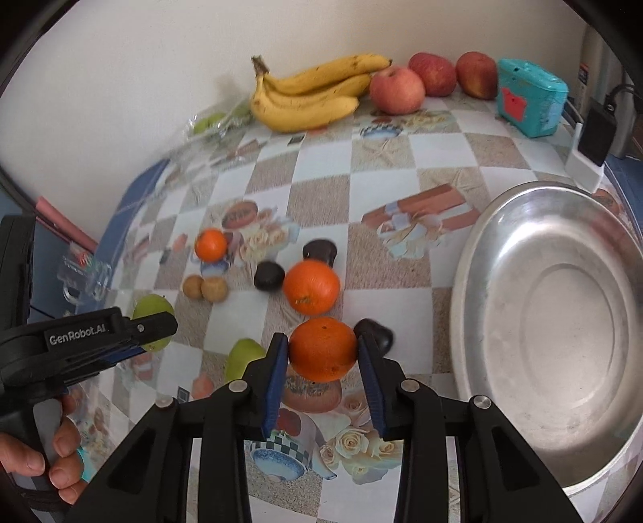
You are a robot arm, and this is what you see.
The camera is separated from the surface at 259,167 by 0.295 meters.
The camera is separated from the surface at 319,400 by 0.159 meters.
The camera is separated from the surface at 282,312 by 0.199 meters.
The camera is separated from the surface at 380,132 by 0.248 meters.
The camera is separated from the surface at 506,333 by 0.131 meters.
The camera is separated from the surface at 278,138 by 0.317 meters.
